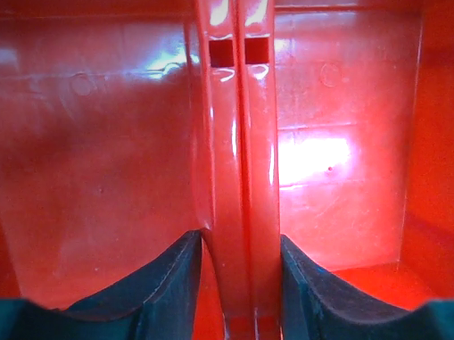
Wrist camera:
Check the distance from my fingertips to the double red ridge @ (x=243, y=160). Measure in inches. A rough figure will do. About 2 inches
